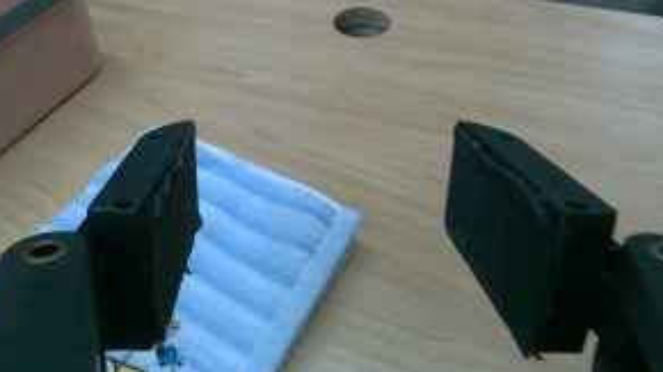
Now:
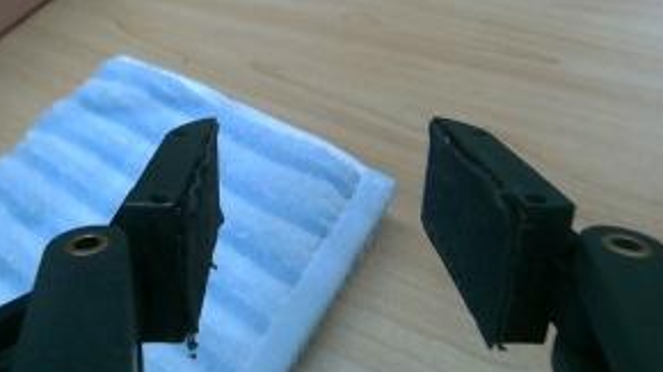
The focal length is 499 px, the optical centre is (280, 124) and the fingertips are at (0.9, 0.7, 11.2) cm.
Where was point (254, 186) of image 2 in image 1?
[261, 221]
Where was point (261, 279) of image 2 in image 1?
[268, 284]
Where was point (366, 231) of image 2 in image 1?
[342, 251]
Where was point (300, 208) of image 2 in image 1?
[295, 235]
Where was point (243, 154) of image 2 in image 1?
[252, 199]
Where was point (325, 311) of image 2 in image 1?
[314, 309]
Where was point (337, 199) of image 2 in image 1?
[320, 228]
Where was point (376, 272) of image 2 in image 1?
[351, 281]
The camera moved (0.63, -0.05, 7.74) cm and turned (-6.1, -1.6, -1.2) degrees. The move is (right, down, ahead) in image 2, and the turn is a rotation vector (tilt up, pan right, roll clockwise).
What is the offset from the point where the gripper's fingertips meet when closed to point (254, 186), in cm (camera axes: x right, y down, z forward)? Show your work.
In image 1: (261, 221)
Lens distortion: small
Without the rotation = (261, 221) rotated by (6.1, 1.6, 1.2) degrees = (274, 166)
Shift in x = 274 - 254 = 20 px
Pixels from centre = 274 - 280 = -6 px
Depth = (focal length * move right - pixels from centre * move ahead) / shift = (499 * 0.63 - (-6) * 7.74) / 20 = (314.37 - (-46.44)) / 20 = 360.81 / 20 = 18.0 cm
Right of the camera = (x - centre x) * depth / focal length = (254 - 280) * 18.0 / 499 = -0.9 cm
Down from the camera = (y - centre y) * depth / focal length = (186 - 124) * 18.0 / 499 = 2.2 cm
Offset = (right, down, depth) - fingertips = (-0.9, 2.2, 18.0) - (0.9, 0.7, 11.2) = (-1.8, 1.5, 6.8) cm
Between the fingers? no
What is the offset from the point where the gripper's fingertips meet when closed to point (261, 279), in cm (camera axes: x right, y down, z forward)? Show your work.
In image 1: (268, 284)
Lens distortion: small
Without the rotation = (268, 284) rotated by (6.1, 1.6, 1.2) degrees = (279, 227)
Shift in y = 227 - 279 = -52 px
Pixels from centre = 227 - 124 = 103 px
Depth = (focal length * move down - pixels from centre * move ahead) / shift = (499 * (-0.05) - 103 * 7.74) / (-52) = (-24.95 - 797.22) / (-52) = -822.17 / (-52) = 15.8 cm
Right of the camera = (x - centre x) * depth / focal length = (261 - 280) * 15.8 / 499 = -0.6 cm
Down from the camera = (y - centre y) * depth / focal length = (279 - 124) * 15.8 / 499 = 4.9 cm
Offset = (right, down, depth) - fingertips = (-0.6, 4.9, 15.8) - (0.9, 0.7, 11.2) = (-1.5, 4.2, 4.6) cm
Between the fingers? no
